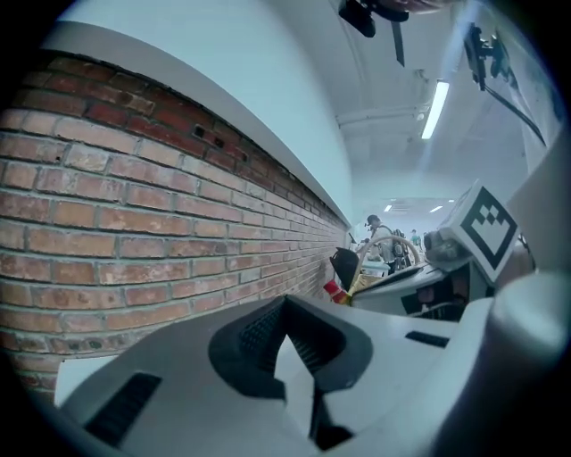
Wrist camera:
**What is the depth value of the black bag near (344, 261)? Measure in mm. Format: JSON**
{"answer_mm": 1192}

